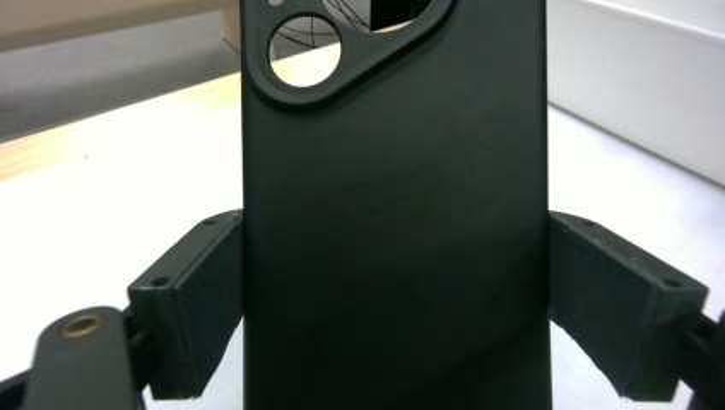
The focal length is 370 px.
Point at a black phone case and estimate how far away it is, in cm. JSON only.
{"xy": [395, 270], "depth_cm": 8.7}
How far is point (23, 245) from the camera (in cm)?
22.2
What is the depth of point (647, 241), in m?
0.25
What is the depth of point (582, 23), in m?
0.30
